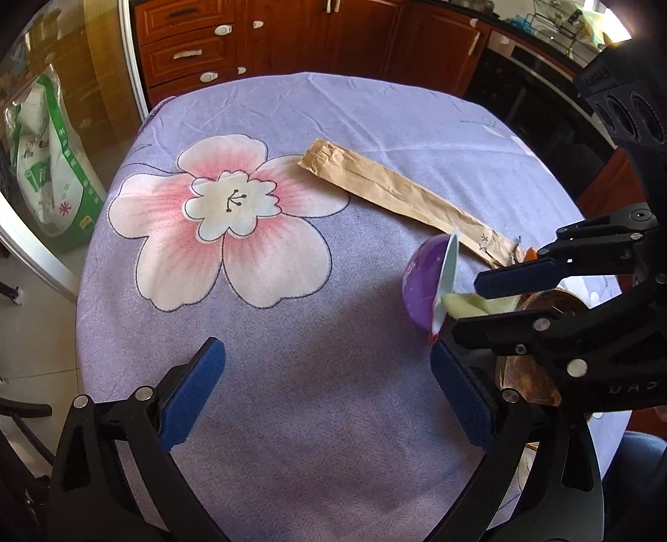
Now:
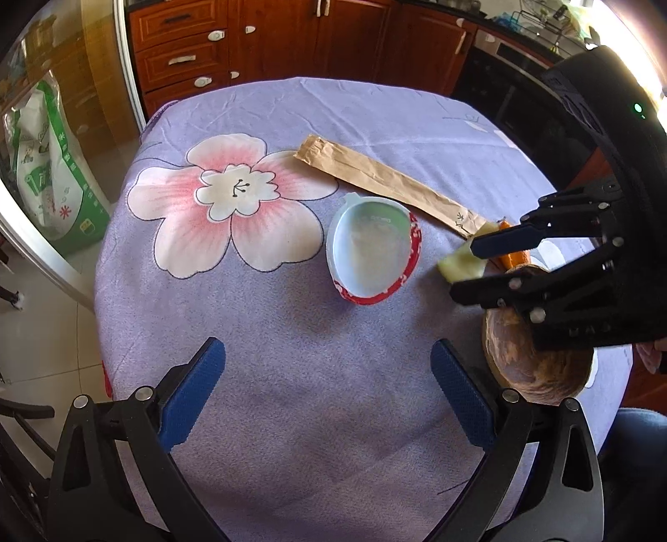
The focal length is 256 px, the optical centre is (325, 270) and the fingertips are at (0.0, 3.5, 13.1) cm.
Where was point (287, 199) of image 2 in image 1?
[290, 215]
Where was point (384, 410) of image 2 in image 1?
[393, 467]
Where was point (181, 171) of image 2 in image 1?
[170, 179]
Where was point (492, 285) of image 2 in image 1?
[510, 325]
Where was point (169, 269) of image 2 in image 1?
[153, 299]
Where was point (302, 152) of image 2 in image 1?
[308, 159]
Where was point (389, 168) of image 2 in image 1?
[407, 180]
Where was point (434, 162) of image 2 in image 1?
[454, 172]
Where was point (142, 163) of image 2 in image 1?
[128, 170]
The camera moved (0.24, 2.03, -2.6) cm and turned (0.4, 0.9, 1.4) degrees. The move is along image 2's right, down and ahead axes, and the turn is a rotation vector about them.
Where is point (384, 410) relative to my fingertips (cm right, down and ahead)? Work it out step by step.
Same point in image 1: (393, 467)
Lens distortion: too large to triangulate
Estimated depth ~ 12.0 cm
Right of the camera ~ 3.1 cm
Down from the camera ~ 7.5 cm
Offset = (right, down, depth) - fingertips = (3.1, 7.5, 12.0) - (0.0, 3.5, 13.1) = (3.1, 4.0, -1.1) cm
Between the fingers? no
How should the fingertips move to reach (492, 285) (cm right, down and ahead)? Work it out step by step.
Same point in image 1: (510, 325)
Lens distortion: too large to triangulate
Estimated depth ~ 11.7 cm
Right of the camera ~ 9.0 cm
Down from the camera ~ 0.8 cm
Offset = (right, down, depth) - fingertips = (9.0, 0.8, 11.7) - (0.0, 3.5, 13.1) = (9.0, -2.7, -1.4) cm
Between the fingers? no
